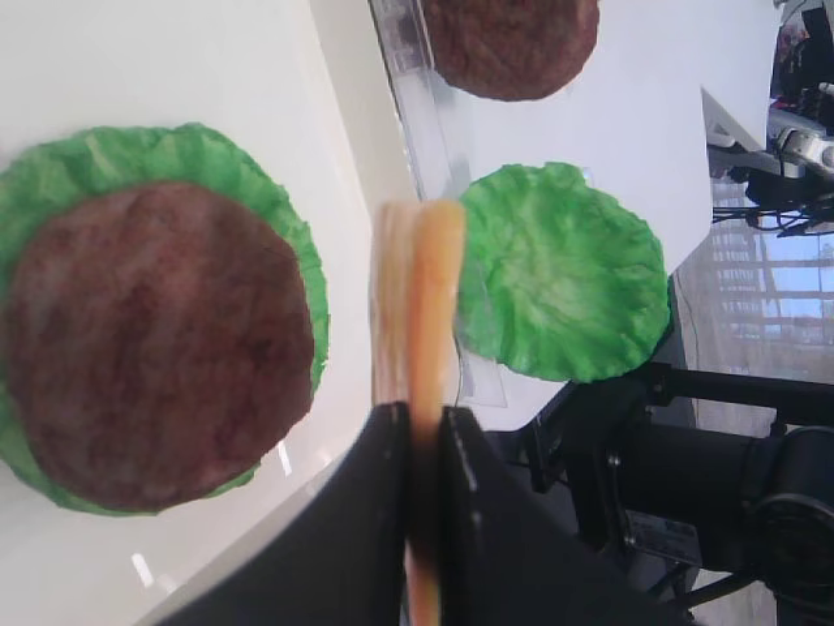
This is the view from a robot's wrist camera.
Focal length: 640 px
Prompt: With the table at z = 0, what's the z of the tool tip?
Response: 13.2 cm

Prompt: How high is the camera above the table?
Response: 21.0 cm

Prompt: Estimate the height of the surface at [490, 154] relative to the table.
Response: 0.0 cm

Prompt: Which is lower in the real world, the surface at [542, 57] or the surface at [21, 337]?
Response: The surface at [21, 337]

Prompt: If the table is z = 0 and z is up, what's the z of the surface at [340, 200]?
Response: 0.0 cm

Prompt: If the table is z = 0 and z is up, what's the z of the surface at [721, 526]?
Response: 8.6 cm

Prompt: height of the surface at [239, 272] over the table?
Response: 5.0 cm

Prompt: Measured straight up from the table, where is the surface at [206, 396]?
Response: 4.9 cm

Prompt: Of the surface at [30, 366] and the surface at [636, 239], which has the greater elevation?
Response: The surface at [636, 239]

